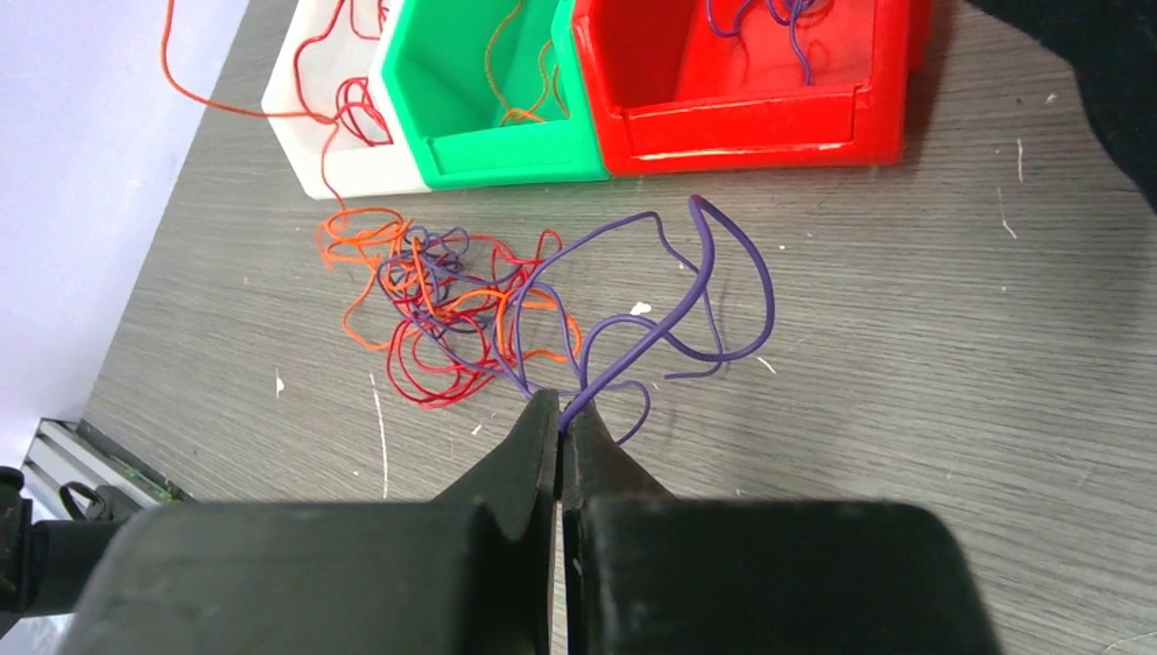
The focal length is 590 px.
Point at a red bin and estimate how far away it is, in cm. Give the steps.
Location: (704, 105)
Endpoints: (587, 87), (905, 87)
Size in the image = 905 - 587 = 318 px
Actual size ≈ 11.9 cm
Distance from the camera = focal length · actual size / size in the image = 590 · 11.9 / 318 = 22.1 cm
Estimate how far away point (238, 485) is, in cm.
41.1
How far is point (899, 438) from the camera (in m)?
0.205
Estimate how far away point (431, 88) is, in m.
0.322
